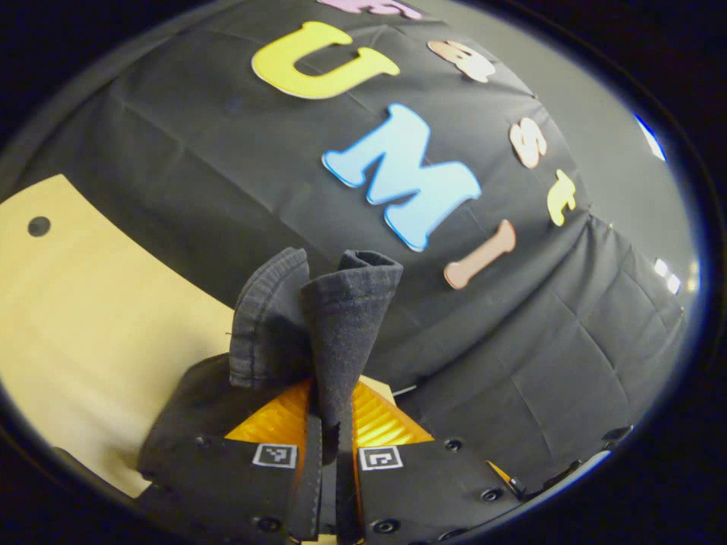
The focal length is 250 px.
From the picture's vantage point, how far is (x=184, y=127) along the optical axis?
1.365ft

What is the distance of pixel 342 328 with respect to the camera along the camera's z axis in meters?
0.081

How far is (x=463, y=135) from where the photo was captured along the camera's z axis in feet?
1.883

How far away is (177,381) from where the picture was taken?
0.275 meters

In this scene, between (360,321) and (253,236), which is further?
(253,236)

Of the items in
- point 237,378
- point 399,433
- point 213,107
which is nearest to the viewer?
point 399,433

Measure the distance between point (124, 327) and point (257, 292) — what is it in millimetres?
364

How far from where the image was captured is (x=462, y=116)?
21.38 inches

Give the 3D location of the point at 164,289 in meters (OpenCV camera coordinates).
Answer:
(-0.407, 0.039, 0.376)

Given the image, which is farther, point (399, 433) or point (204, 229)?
point (204, 229)

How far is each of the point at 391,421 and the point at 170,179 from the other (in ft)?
2.540

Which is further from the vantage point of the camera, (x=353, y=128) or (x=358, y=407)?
(x=353, y=128)

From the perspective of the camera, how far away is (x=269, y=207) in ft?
1.901

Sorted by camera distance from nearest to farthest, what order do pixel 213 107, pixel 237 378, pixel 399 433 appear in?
1. pixel 399 433
2. pixel 237 378
3. pixel 213 107

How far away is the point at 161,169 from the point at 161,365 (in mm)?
611

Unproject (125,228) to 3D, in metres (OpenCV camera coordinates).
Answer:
(-0.780, -0.176, 0.499)

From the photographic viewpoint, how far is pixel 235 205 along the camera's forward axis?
55.8 centimetres

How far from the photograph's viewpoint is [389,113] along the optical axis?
1.695ft

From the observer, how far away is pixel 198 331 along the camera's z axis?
386mm

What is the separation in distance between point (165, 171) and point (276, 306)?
711mm

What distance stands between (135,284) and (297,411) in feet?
1.522

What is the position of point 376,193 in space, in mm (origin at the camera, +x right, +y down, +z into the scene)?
(41, -244, 629)

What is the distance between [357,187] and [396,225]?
0.171 meters
